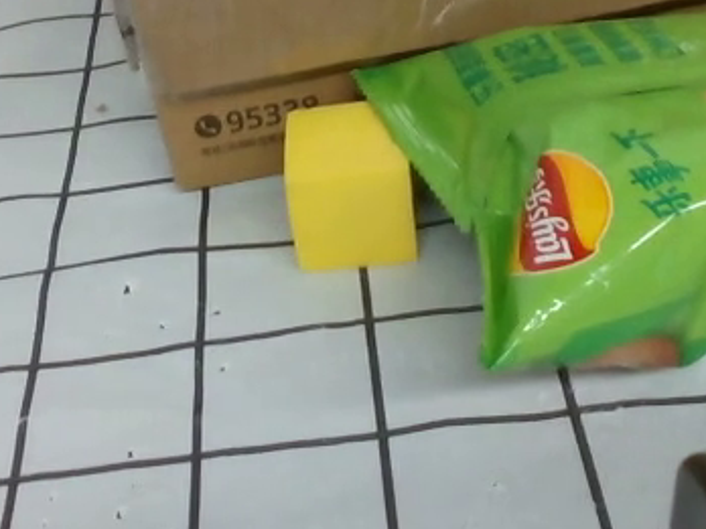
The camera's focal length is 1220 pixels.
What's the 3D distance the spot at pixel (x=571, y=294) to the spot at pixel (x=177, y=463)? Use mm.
113 mm
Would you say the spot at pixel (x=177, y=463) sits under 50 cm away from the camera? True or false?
True
